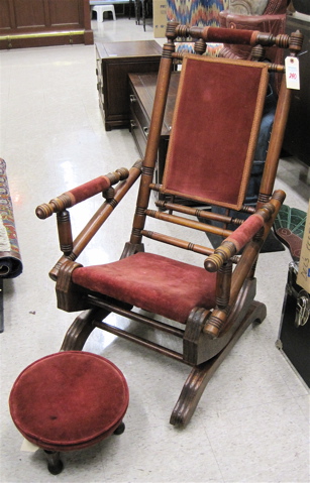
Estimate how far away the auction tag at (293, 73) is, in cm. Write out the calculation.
Edges: (291, 55), (292, 89)
Real size ≈ 11.6 cm
Apparent size = sqrt((292 - 291)^2 + (89 - 55)^2) = 34 px
Focal length ≈ 510 px
Distance from the camera = focal length * real size / apparent size = 510 * 11.6 / 34 = 174.0 cm
